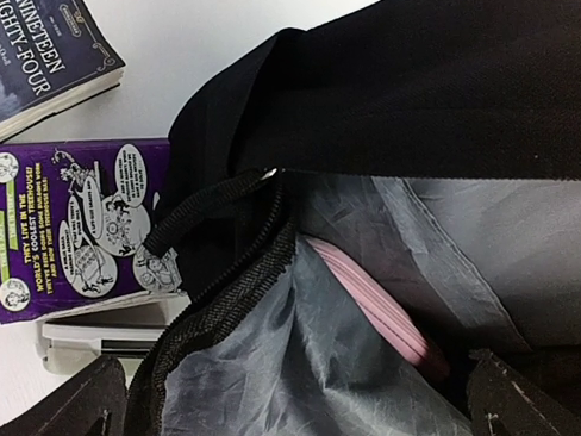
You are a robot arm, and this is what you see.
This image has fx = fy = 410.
Would at least one of these be false in the camera view: 'the dark book seen at (19, 48) is left of the gripper', 'the gripper is right of the dark book seen at (19, 48)'? -> No.
Which vertical edge of the frame is the closest one to the purple book seen at (67, 205), right or left? -> Left.
